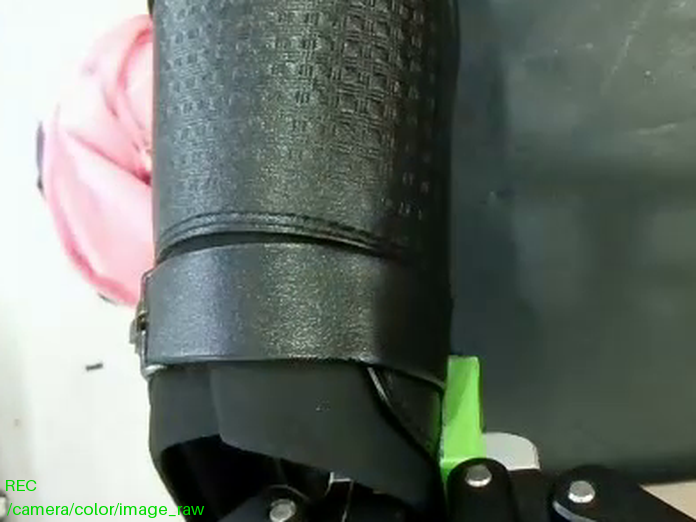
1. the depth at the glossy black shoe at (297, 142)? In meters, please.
around 0.112 m
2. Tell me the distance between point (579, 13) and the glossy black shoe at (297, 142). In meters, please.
around 0.153 m
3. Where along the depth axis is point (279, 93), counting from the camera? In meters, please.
around 0.113 m
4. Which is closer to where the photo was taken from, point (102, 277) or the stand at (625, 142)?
the stand at (625, 142)
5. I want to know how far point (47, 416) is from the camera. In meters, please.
around 1.904 m
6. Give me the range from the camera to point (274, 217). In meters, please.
around 0.111 m
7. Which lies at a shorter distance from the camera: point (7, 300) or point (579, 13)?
point (579, 13)
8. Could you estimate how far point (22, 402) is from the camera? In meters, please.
around 1.971 m
